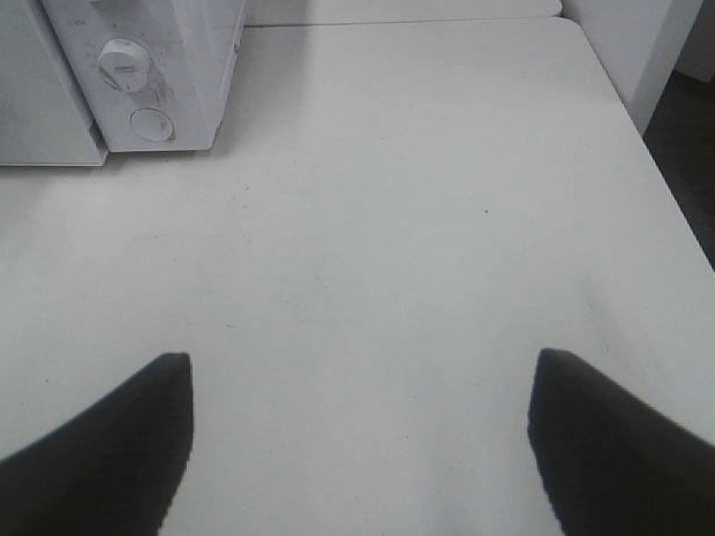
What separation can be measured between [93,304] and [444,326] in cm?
26.1

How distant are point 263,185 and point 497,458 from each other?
11.68 inches

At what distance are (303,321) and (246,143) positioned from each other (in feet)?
0.697

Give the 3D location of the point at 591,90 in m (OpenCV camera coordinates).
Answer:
(0.241, -0.184, 0.591)

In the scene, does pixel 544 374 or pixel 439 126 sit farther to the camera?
pixel 439 126

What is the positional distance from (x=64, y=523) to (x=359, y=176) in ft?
1.507

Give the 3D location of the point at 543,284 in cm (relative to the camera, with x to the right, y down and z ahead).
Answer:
(14.1, 1.2, 43.7)

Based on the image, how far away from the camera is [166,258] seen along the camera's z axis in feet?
1.515

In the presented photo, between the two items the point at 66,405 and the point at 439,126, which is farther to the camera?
the point at 439,126

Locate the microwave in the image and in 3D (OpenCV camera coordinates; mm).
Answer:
(189,59), at (-132, -164, 449)

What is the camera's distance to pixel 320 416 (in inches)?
14.83

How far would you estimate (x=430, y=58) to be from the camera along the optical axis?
0.632 m

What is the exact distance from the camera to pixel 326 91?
597 millimetres

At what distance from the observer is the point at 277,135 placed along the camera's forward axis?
21.79 inches

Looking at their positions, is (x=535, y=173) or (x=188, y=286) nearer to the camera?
(x=188, y=286)

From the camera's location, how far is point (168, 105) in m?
0.480

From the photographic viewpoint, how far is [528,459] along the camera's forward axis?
0.356 metres

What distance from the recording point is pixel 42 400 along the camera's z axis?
39.1 centimetres
